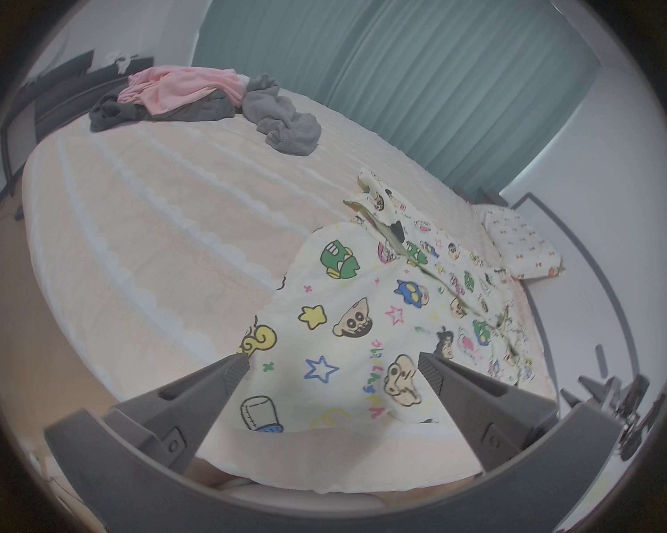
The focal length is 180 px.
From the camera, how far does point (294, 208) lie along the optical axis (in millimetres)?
227

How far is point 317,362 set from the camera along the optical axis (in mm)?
127

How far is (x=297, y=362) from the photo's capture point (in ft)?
0.40

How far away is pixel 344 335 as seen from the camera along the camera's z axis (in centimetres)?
15.1

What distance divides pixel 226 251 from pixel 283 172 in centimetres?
18.5

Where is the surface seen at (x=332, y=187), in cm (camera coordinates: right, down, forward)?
(0.0, -13.9, 30.2)

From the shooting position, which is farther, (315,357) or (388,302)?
(388,302)

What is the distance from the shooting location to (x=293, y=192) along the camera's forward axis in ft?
0.81

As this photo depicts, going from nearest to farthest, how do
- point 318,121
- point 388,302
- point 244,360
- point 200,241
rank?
point 244,360 → point 200,241 → point 388,302 → point 318,121

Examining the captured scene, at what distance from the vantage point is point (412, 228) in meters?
0.33

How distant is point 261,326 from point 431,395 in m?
0.17

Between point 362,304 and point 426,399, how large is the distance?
11.5 cm

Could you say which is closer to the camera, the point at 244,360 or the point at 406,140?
the point at 244,360

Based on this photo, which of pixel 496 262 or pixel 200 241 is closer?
pixel 200 241

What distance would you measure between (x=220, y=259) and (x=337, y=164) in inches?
13.61

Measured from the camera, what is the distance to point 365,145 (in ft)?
2.12

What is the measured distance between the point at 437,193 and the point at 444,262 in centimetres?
58.3

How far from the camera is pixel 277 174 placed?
0.847 feet

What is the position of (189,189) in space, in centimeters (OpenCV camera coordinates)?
(-16.9, -9.1, 16.9)

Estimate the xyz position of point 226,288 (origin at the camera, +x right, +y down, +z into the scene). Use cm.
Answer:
(-8.6, 1.8, 13.3)

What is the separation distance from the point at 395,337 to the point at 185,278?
200 mm

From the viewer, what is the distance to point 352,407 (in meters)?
0.11

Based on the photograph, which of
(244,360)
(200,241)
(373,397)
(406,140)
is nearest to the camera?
(244,360)
